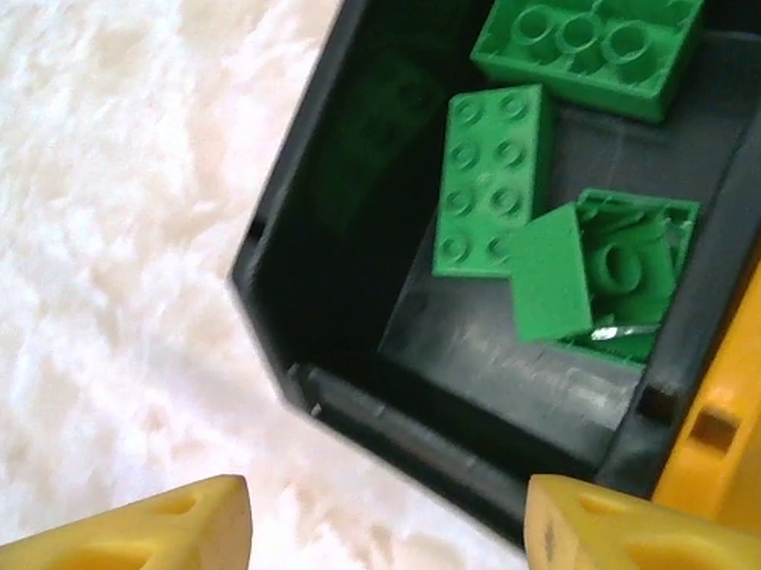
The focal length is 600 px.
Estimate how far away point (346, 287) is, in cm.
20.3
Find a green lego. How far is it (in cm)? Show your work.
Position in the image: (609, 44)
Endpoints: (491, 10), (685, 62)
Size in the image = √((685 - 491)² + (62 - 10)²) = 201 px
True size ≈ 6.5 cm
Distance from the camera = focal length · true size / size in the image = 600 · 6.5 / 201 = 19.4 cm
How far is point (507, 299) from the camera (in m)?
0.210
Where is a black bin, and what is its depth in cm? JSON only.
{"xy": [406, 357], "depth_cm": 22.6}
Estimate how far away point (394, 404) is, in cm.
18.4
